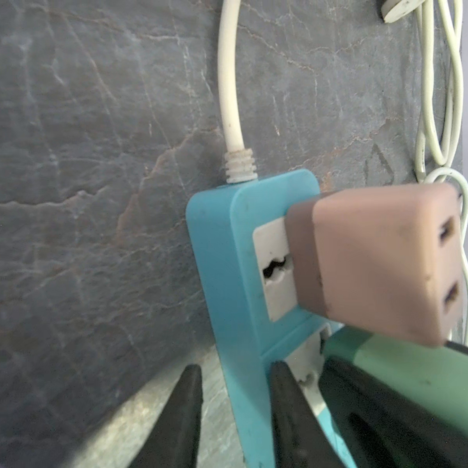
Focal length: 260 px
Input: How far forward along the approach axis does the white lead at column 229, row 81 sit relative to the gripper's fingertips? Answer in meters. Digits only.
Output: 0.064
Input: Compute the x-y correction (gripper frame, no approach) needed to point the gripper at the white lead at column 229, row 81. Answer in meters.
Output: right by 0.001, then up by 0.090
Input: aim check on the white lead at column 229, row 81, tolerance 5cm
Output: Nope
